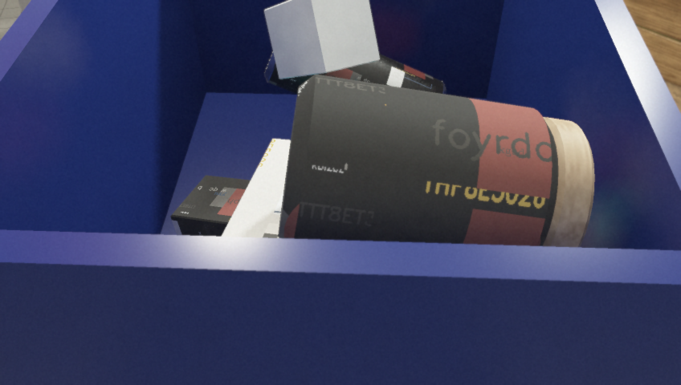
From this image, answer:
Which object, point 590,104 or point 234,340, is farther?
point 590,104

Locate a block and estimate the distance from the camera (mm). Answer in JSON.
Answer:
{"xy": [320, 36], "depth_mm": 393}

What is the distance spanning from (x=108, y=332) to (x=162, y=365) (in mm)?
27

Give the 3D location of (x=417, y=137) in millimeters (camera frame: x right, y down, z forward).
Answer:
(29, -21, 248)

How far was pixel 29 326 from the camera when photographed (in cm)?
23.9

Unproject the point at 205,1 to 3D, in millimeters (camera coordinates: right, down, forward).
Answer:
(-118, -167, 570)

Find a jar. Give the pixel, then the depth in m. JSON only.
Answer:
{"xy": [431, 169], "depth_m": 0.246}

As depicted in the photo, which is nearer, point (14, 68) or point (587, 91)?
point (14, 68)

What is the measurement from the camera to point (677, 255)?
0.694 feet

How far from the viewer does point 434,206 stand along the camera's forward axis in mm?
248

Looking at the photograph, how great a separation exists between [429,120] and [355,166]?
0.035 meters

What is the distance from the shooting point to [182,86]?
559mm

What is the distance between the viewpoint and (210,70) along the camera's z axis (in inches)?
24.49

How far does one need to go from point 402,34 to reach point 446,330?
0.404m

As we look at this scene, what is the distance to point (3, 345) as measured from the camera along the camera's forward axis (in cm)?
25.0

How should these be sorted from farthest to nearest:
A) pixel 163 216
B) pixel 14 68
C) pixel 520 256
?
1. pixel 163 216
2. pixel 14 68
3. pixel 520 256

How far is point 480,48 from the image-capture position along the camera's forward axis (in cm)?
59.0

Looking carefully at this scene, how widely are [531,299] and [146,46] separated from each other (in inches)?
13.89

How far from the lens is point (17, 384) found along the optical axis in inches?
10.70
